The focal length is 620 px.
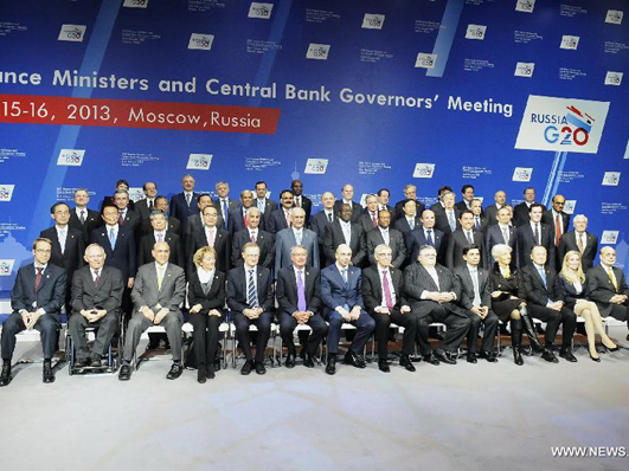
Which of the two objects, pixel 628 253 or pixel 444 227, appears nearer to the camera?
pixel 444 227

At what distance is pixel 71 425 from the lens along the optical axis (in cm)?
413

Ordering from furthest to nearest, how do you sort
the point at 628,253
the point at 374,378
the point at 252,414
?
the point at 628,253
the point at 374,378
the point at 252,414

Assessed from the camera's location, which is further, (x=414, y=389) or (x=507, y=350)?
(x=507, y=350)

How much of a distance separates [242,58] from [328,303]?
409 cm

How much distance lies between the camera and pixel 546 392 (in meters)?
4.96

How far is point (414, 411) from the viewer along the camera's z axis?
4461mm

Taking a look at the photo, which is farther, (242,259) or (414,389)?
(242,259)

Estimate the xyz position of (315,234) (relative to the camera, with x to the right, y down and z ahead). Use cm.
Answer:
(1, -1, 645)

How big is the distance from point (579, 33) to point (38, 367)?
28.5 feet

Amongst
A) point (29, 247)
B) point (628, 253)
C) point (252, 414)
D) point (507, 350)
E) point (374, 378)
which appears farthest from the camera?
point (628, 253)

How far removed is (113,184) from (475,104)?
5.24 m

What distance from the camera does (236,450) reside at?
3.72 m

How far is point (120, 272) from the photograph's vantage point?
19.0ft

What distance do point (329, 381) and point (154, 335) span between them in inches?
83.7

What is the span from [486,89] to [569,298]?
3869 millimetres

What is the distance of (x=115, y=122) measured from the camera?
8.02 metres

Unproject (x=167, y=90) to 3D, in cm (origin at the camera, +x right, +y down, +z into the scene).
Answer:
(-193, -191, 816)

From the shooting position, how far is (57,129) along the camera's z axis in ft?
25.8

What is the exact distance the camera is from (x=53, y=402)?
4607 millimetres

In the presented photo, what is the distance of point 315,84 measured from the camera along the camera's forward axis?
8.59 metres

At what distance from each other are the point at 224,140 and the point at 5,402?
15.3 feet

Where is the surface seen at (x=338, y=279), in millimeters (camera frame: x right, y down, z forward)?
(228, 427, 5944)
